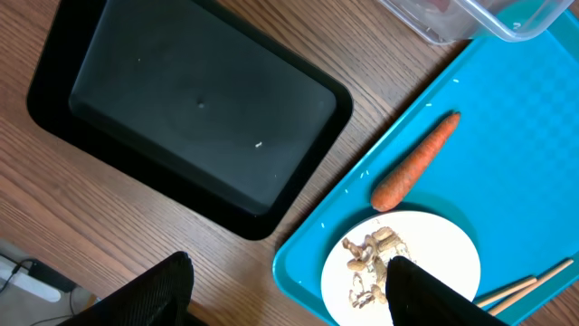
Counting everything to the gripper's left as seen by the camera, is the carrot one of the things counted?
(A) yes (B) no
B
To bring the teal tray at pixel x=498, y=184 to the middle of the view, should the viewport pan right or left?
(A) right (B) left
A
Would the carrot be on the right or left hand side of a person looking over the camera's shoulder?
(A) right (B) left
A
